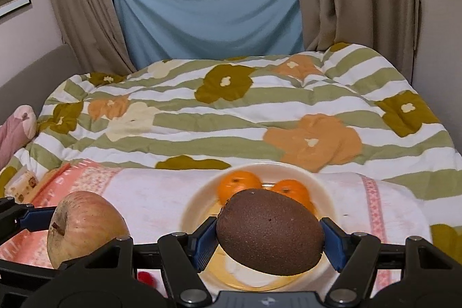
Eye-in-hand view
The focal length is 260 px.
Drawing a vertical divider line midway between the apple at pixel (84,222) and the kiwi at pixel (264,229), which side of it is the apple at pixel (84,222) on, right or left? left
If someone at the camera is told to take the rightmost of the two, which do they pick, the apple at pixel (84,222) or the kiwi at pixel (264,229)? the kiwi
